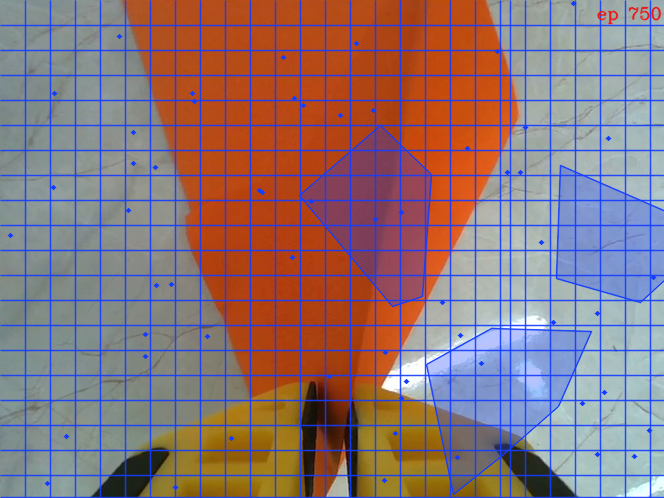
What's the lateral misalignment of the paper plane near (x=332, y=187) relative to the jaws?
Right by 1 mm
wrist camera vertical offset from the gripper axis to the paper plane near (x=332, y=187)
Up by 38 mm
